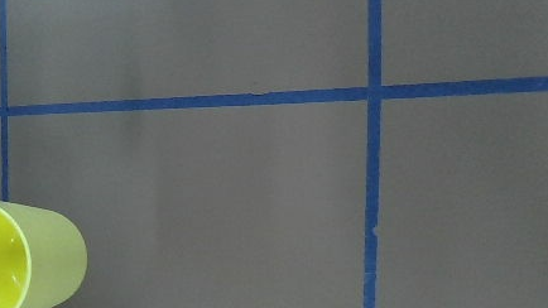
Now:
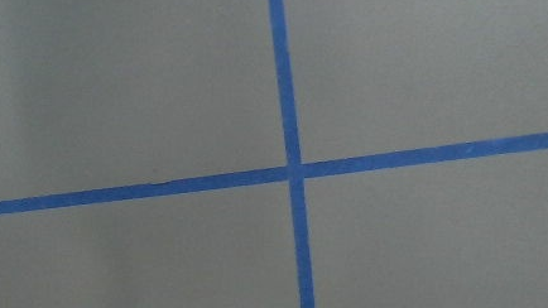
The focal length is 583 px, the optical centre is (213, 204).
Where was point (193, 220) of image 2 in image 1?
[283, 128]
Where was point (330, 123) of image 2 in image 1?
[412, 49]
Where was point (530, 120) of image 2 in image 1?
out of view
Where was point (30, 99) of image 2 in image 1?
[163, 15]
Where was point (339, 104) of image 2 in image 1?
[423, 32]
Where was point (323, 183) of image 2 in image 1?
[399, 104]
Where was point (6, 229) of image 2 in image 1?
[137, 123]
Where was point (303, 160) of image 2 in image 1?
[383, 83]
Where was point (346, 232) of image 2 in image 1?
[413, 150]
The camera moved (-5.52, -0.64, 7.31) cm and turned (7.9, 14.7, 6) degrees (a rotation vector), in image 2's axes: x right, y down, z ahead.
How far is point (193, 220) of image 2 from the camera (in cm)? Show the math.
In image 1: (283, 128)
Lens distortion: small
With the camera's turn undone = (283, 128) rotated by (-7.9, -14.7, -6) degrees = (129, 210)
Disparity in x = 129 - 193 = -64 px
Pixels from centre = 129 - 213 = -84 px
Depth = (focal length × move right - pixels from centre × move ahead) / disparity = (583 × (-5.52) - (-84) × 7.31) / (-64) = (-3218.16 - (-614.04)) / (-64) = -2604.12 / (-64) = 40.7 cm
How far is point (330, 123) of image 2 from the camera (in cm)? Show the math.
In image 1: (412, 49)
Lens distortion: small
With the camera's turn undone = (412, 49) rotated by (-7.9, -14.7, -6) degrees = (241, 127)
Disparity in x = 241 - 330 = -89 px
Pixels from centre = 241 - 213 = 28 px
Depth = (focal length × move right - pixels from centre × move ahead) / disparity = (583 × (-5.52) - 28 × 7.31) / (-89) = (-3218.16 - 204.68) / (-89) = -3422.84 / (-89) = 38.5 cm
